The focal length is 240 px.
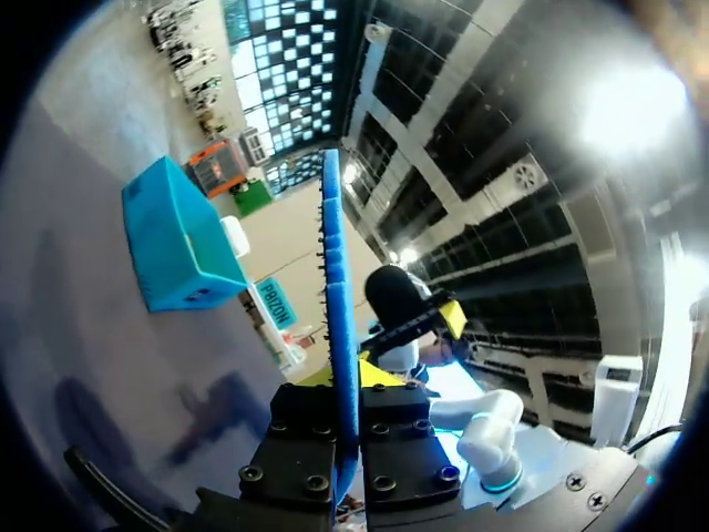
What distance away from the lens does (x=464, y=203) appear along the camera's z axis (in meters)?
4.873

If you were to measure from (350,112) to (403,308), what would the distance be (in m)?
8.153

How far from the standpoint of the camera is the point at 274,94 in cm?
524.9

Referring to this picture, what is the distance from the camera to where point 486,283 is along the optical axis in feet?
17.659

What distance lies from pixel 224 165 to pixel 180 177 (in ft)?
10.471

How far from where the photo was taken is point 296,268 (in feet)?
8.071

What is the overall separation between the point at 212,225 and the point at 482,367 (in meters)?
8.121

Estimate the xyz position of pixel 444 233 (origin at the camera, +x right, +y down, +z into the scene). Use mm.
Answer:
(2433, -1007, 5794)

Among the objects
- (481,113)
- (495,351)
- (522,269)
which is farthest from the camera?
(495,351)

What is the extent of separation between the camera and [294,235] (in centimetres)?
256.7

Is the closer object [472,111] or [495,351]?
[472,111]

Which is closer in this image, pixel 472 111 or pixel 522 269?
pixel 472 111

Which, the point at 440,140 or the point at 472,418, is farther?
the point at 440,140

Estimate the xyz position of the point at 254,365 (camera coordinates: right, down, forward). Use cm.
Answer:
(-33.7, 32.1, 70.8)

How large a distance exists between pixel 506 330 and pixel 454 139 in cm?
514.8

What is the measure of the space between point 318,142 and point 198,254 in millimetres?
8393

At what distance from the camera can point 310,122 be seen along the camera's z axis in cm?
677.8

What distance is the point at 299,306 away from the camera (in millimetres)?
2330

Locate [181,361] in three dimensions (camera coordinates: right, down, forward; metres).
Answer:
(-0.327, 0.173, 0.334)

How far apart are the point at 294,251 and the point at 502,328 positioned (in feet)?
19.476

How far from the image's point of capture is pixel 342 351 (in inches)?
2.82

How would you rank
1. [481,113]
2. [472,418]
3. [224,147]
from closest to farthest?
1. [472,418]
2. [224,147]
3. [481,113]

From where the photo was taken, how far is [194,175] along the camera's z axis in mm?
2779
